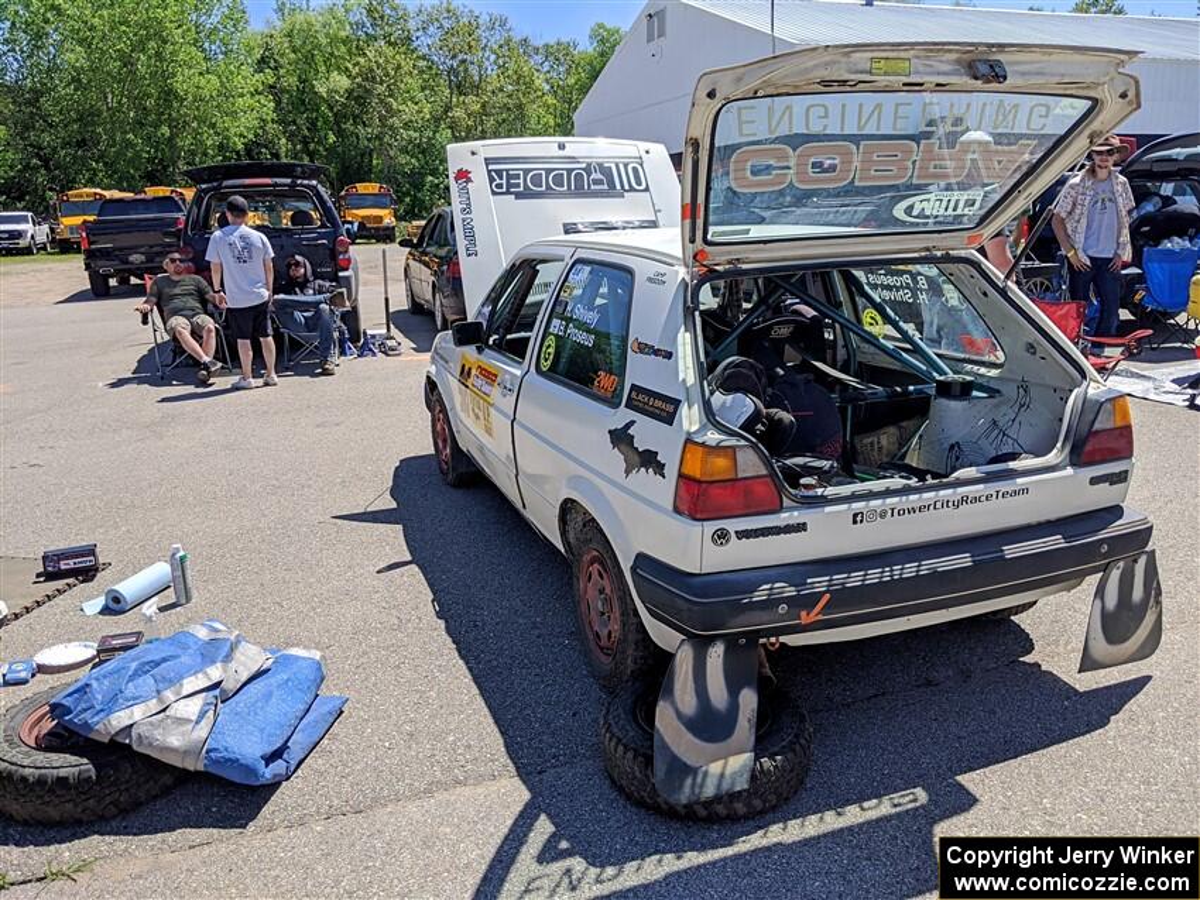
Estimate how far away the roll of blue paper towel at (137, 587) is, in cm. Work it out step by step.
Endpoints: (103, 608), (171, 570)
Real span ~ 37.4 cm
Span in the image = sqrt((171 - 103)**2 + (608 - 570)**2) = 78 px
Focal length ~ 930 px
Depth = focal length * real span / span in the image = 930 * 37.4 / 78 = 445.9 cm
